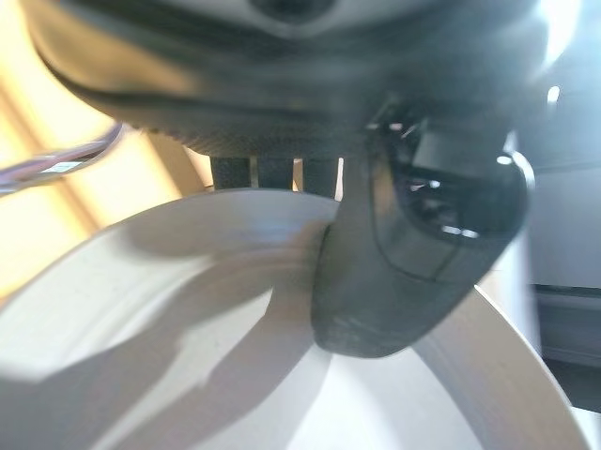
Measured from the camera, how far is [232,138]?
0.230 ft

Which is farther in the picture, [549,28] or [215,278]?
[215,278]

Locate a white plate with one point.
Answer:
(235,347)

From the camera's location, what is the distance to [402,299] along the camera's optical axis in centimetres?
8.0

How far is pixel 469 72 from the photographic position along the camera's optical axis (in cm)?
5.8

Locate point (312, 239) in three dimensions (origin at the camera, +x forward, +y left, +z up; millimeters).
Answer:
(103, 0, -1)

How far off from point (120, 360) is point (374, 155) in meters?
0.090

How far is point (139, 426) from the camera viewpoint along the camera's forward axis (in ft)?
0.259

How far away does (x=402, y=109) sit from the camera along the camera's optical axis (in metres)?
0.062

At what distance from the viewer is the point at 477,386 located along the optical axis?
0.345 feet

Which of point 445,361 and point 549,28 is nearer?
point 549,28

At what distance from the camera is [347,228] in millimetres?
81

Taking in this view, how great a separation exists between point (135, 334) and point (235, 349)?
0.099 ft

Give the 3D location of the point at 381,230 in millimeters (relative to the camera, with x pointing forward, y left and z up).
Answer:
(73, -18, 2)

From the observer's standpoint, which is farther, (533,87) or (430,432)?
(430,432)

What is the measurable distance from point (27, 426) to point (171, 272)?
0.046m

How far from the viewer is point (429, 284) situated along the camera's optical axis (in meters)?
0.076

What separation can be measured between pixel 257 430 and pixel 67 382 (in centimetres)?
5.3
